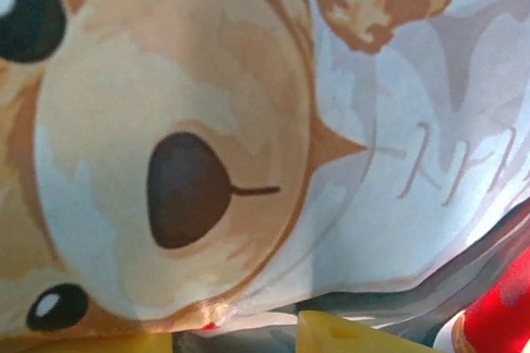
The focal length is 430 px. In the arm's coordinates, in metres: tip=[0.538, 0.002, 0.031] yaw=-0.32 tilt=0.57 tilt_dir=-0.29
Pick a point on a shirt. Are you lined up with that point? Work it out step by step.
Shirt: at (206, 133)
Spot straight below the gripper: (225, 323)
Offset right in the picture ≈ -0.008 m
Offset up in the picture ≈ 0.050 m
Picture right, in the arm's axes = (cos(yaw), sin(yaw)) = (cos(-0.32), sin(-0.32)) = (0.949, -0.315)
Picture up, in the arm's axes = (-sin(yaw), cos(yaw)) = (0.315, 0.949)
Move = offset right × picture right + offset up × picture up = -0.008 × (0.949, -0.315) + 0.050 × (0.315, 0.949) = (0.008, 0.050) m
Target = tip + move = (0.538, 0.002) + (0.008, 0.050) = (0.546, 0.052) m
Distance to move = √(0.008² + 0.050²) = 0.051 m
Lined up (within 0.02 m)? 0.051 ≥ 0.02, so no
